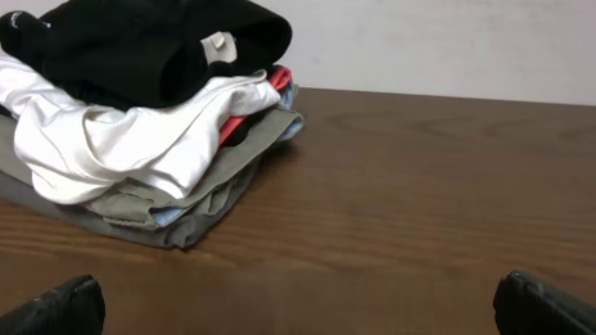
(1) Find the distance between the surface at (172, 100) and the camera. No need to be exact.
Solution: around 12 in
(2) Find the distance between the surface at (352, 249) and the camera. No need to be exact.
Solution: around 14 in
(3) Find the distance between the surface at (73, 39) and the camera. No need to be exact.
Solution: around 13 in
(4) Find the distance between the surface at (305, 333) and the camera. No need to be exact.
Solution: around 11 in
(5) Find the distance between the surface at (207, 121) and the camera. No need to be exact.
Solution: around 13 in
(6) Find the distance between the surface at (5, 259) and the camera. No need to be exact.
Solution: around 12 in
